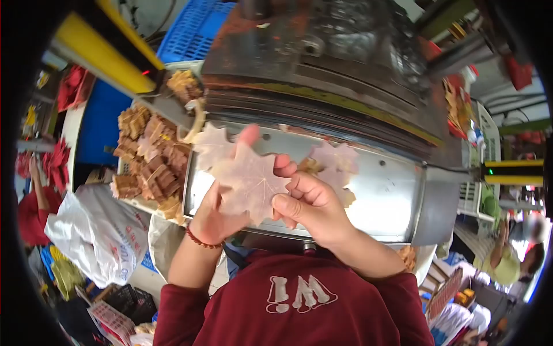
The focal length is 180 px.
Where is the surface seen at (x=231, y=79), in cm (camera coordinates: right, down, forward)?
(-8.3, -14.7, 22.8)

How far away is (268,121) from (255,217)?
18.2cm

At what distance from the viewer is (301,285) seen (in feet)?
0.69

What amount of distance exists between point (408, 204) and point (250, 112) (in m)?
0.40

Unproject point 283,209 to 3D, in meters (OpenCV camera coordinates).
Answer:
(-0.003, 0.034, 0.186)

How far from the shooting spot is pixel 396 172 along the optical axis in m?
0.34

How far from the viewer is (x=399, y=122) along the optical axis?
0.25m

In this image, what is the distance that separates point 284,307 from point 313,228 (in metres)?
0.11

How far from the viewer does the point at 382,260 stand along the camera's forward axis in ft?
0.74

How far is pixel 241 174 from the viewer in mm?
159

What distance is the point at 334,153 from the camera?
324 mm

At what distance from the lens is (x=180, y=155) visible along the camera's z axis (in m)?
0.35

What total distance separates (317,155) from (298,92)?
0.413 feet

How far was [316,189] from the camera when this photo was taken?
20.0 cm

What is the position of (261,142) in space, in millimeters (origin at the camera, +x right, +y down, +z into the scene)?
(-46, -64, 322)

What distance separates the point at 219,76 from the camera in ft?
0.72
